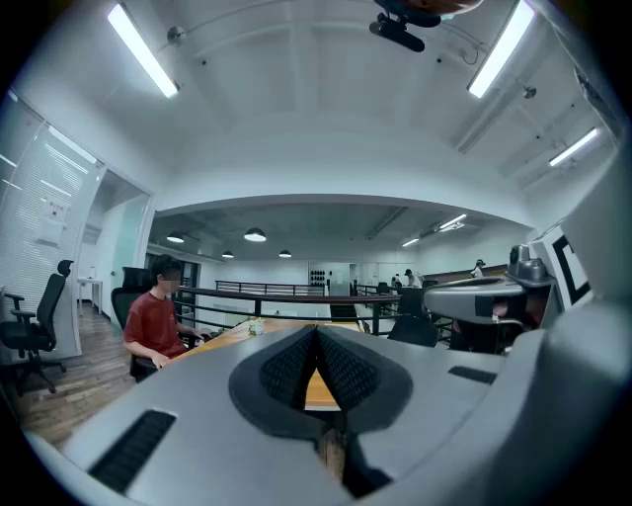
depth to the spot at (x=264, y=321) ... 1.24 meters
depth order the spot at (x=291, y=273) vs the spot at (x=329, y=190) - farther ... the spot at (x=291, y=273)
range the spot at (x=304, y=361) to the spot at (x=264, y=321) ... 1.35 meters
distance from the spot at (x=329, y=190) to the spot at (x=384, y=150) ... 1.10 meters
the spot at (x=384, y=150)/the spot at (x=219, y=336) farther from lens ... the spot at (x=384, y=150)
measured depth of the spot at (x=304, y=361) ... 0.09 meters
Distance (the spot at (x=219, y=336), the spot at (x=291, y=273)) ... 5.79 meters
